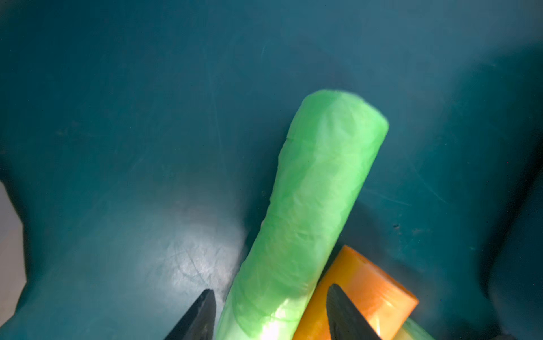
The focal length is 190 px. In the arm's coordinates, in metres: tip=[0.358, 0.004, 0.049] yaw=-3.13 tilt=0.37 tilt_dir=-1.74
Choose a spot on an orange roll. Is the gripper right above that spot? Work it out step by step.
Orange roll: at (385, 302)
Going straight down, the gripper lands at: (268, 290)
Error right in the picture ~ 0.063 m
Error up in the picture ~ -0.011 m
Picture right, in the arm's axes = (cos(yaw), sin(yaw)) = (cos(-3.13), sin(-3.13)) = (-1.000, -0.012)
Picture up, in the arm's axes = (-sin(yaw), cos(yaw)) = (0.012, -1.000)
Move = error right * picture right + error up * picture up = 0.063 * (-1.000, -0.012) + (-0.011) * (0.012, -1.000) = (-0.063, 0.010) m
Target = tip + move = (0.358, 0.004) + (-0.063, 0.010) = (0.295, 0.014) m
Length of the move = sqrt((-0.063)**2 + 0.010**2) = 0.064 m
Lined up (within 0.02 m)? 0.064 >= 0.02, so no
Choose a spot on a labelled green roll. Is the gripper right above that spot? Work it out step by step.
Labelled green roll: at (338, 129)
Going straight down, the gripper lands at: (268, 290)
Error right in the picture ~ 0.032 m
Error up in the picture ~ 0.073 m
Picture right, in the arm's axes = (cos(yaw), sin(yaw)) = (cos(-3.13), sin(-3.13)) = (-1.000, -0.012)
Picture up, in the arm's axes = (-sin(yaw), cos(yaw)) = (0.012, -1.000)
Move = error right * picture right + error up * picture up = 0.032 * (-1.000, -0.012) + 0.073 * (0.012, -1.000) = (-0.031, -0.073) m
Target = tip + move = (0.358, 0.004) + (-0.031, -0.073) = (0.327, -0.069) m
Length of the move = sqrt((-0.031)**2 + (-0.073)**2) = 0.079 m
Lined up (within 0.02 m)? 0.079 >= 0.02, so no
